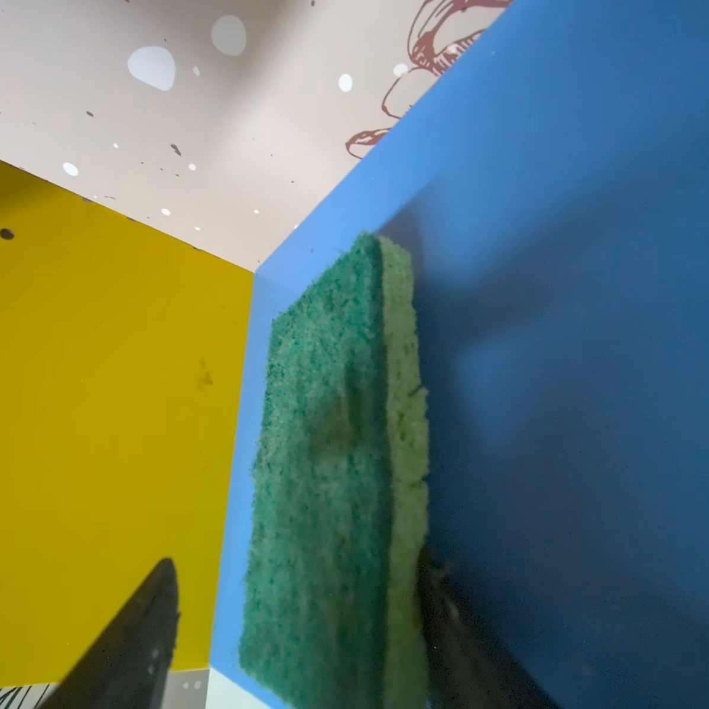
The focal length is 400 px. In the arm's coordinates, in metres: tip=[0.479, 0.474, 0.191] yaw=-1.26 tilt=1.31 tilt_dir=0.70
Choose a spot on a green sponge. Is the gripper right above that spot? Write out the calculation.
Green sponge: at (331, 643)
Spot straight below the gripper: (328, 580)
Error right in the image ≈ -0.002 m
Error up in the image ≈ -0.012 m
Image right, in the arm's axes = (cos(yaw), sin(yaw)) = (cos(-1.26), sin(-1.26)) = (0.306, -0.952)
Image up, in the arm's axes = (-sin(yaw), cos(yaw)) = (0.952, 0.306)
Move = error right × image right + error up × image up = -0.002 × (0.306, -0.952) + (-0.012) × (0.952, 0.306) = (-0.012, -0.002) m
Goal = tip + move = (0.479, 0.474) + (-0.012, -0.002) = (0.467, 0.472) m
Distance to move = √((-0.012)² + (-0.002)²) = 0.012 m
Lined up (within 0.02 m)? 0.012 < 0.02, so yes
